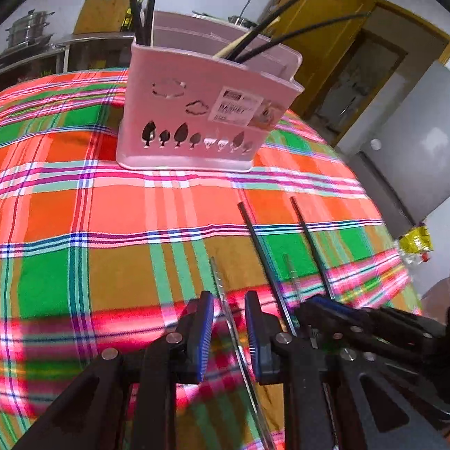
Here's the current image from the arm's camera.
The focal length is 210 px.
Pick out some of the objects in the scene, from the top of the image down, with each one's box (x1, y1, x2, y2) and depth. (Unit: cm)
pink plastic basket: [117, 40, 303, 171]; 13.8 cm
black chopstick: [290, 197, 335, 300]; 19.6 cm
black chopstick: [238, 202, 297, 336]; 15.9 cm

